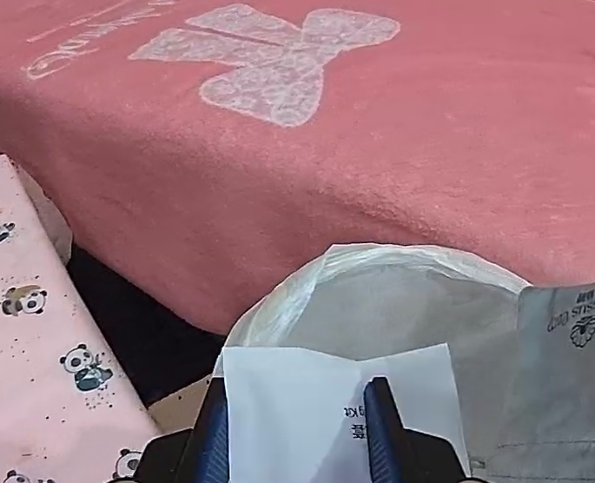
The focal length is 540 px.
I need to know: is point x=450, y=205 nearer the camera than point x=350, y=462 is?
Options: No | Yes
No
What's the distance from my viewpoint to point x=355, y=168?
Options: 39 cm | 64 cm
39 cm
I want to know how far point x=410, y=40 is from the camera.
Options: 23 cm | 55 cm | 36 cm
55 cm
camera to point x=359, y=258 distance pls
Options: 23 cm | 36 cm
36 cm
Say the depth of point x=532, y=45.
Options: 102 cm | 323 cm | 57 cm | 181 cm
57 cm
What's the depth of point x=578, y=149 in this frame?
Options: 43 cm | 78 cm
43 cm
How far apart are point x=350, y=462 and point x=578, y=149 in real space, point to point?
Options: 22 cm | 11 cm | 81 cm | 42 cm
42 cm
